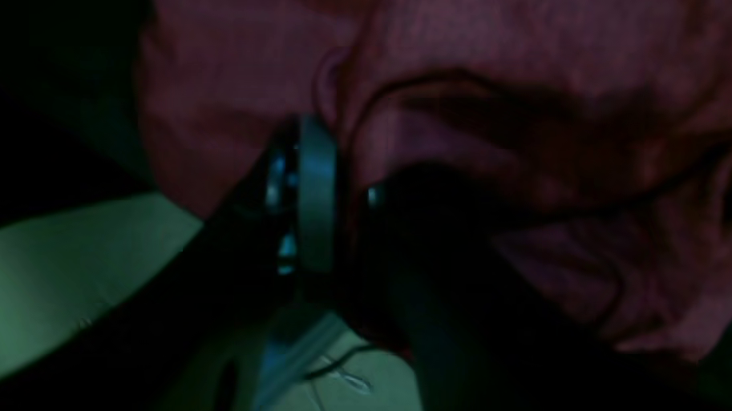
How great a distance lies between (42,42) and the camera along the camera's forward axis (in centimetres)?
26.0

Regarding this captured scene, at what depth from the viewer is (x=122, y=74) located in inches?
9.30

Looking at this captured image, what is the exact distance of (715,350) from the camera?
5.96 inches

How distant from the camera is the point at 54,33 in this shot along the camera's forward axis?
9.97 inches

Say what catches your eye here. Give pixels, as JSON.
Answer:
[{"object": "wrinkled red cloth", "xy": [544, 14]}]

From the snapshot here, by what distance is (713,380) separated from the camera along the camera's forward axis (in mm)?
154

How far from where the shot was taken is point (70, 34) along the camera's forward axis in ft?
0.808

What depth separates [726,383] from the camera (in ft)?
0.504
